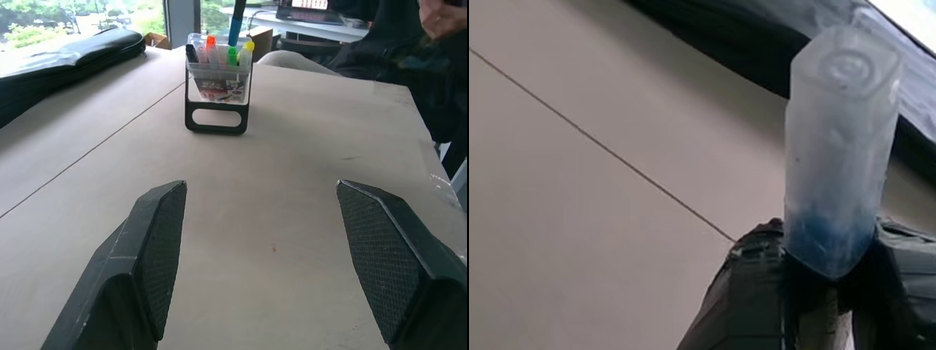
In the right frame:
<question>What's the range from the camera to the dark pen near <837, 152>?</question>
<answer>2.8 inches.</answer>
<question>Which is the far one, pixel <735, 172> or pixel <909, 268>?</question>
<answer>Pixel <735, 172>.</answer>
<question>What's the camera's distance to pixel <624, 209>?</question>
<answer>12.7 inches.</answer>
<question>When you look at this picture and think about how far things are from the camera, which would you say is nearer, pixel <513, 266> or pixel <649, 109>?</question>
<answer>Pixel <513, 266>.</answer>
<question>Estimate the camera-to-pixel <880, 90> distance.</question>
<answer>2.6 inches.</answer>
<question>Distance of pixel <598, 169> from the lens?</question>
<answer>13.2 inches.</answer>
